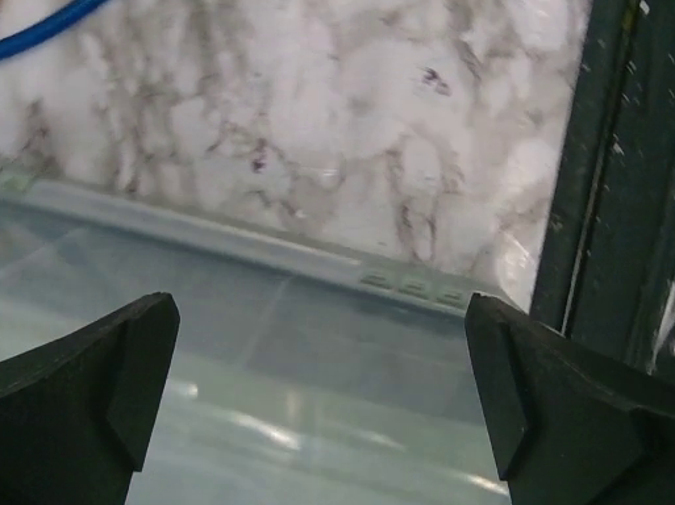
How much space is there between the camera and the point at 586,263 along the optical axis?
1.204 ft

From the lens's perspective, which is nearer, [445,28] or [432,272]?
[445,28]

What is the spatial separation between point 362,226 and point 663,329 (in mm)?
231

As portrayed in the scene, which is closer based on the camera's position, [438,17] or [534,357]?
[534,357]

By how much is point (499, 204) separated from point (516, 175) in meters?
0.02

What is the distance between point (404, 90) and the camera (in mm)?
347

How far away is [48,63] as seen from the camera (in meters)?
0.37

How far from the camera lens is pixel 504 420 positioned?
0.395 feet

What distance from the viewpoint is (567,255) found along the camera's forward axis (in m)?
0.37

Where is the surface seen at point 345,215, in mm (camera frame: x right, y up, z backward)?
(6, 27, -376)

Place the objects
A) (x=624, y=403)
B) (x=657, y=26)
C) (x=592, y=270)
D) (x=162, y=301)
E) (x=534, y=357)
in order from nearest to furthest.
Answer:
(x=624, y=403) < (x=534, y=357) < (x=162, y=301) < (x=657, y=26) < (x=592, y=270)

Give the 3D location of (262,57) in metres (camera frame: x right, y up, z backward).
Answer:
(-0.051, 0.134, -0.351)

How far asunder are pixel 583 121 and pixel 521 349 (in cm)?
28.4

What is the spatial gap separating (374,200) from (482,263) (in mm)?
91

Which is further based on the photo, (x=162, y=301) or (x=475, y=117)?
(x=475, y=117)

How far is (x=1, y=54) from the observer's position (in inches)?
14.35

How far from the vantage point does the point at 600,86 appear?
0.33 m

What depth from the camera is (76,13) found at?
352 millimetres

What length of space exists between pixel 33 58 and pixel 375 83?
9.77 inches

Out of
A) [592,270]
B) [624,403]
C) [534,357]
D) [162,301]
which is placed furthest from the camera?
[592,270]

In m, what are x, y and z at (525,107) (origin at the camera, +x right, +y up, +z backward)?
(0.126, 0.097, -0.341)

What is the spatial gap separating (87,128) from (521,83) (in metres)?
0.31

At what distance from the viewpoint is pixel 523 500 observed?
110 mm
